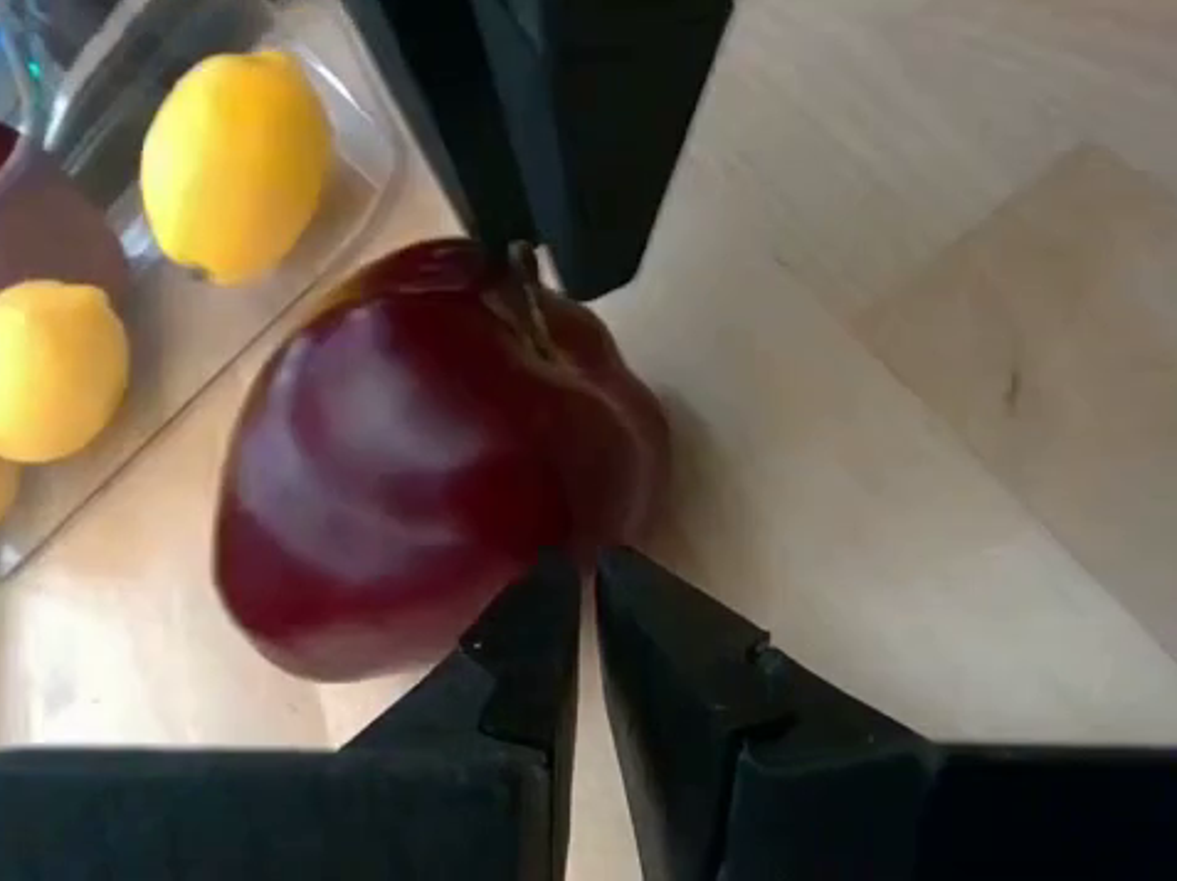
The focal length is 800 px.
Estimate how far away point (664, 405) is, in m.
0.163
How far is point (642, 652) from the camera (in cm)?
8.1
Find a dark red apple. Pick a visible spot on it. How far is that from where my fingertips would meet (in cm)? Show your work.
Where the fingertips would meet: at (598, 585), depth: about 11.0 cm
Dark red apple: at (450, 447), depth: about 11.2 cm
Ahead = object depth - fingertip depth = 11.2 - 11.0 = 0.2 cm
Right of the fingertips: about -2.0 cm
Down from the fingertips: about -1.9 cm
Distance = sqrt(ahead^2 + right^2 + down^2) = sqrt(0.2^2 + (-2.0)^2 + (-1.9)^2) = 2.8 cm
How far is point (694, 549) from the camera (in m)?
0.148
